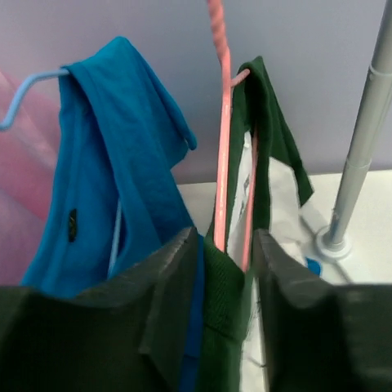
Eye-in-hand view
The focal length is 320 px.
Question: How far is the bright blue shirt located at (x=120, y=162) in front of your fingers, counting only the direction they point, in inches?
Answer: approx. 3.6 inches

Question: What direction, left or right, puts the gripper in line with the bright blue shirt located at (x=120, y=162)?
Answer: left

